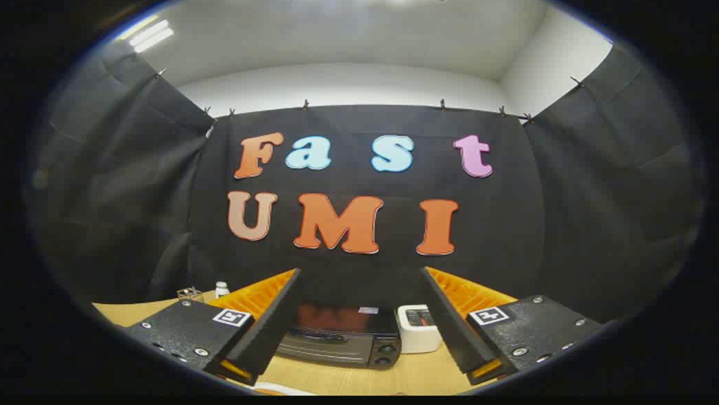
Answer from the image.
depth at point x=490, y=196:
817 mm
range to point x=374, y=198:
850 mm
viewer distance to point x=186, y=227:
899 mm
point x=466, y=142 to point x=374, y=198 straight line:
497 mm
point x=187, y=127 distance to camera:
861 mm
point x=493, y=108 observed depth:
1989 mm
